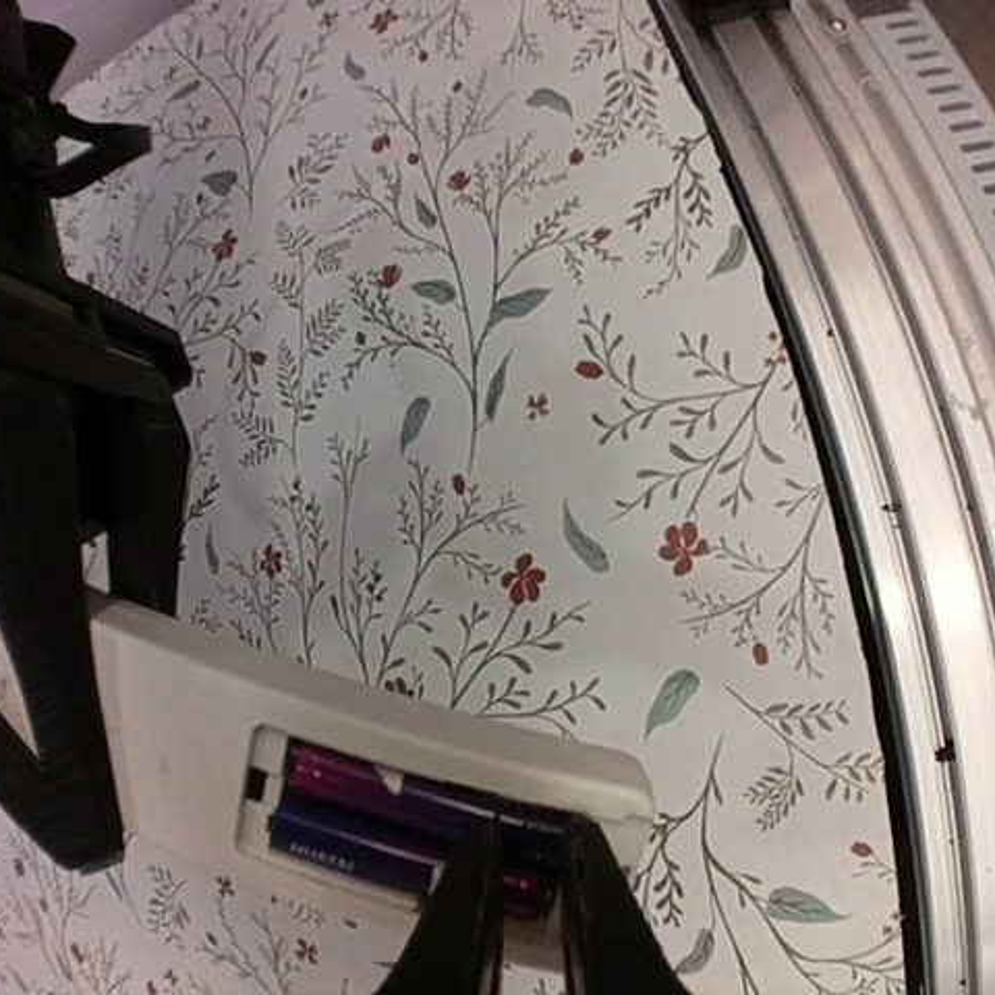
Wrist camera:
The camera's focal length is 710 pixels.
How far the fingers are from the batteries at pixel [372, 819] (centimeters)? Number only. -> 2.5
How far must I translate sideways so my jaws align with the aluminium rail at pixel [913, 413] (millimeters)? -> 143 right
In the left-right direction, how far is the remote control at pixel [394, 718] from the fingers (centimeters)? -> 2.1 left
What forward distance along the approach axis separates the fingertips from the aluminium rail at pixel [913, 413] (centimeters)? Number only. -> 16.8
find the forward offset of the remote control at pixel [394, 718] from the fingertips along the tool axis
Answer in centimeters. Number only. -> 1.4
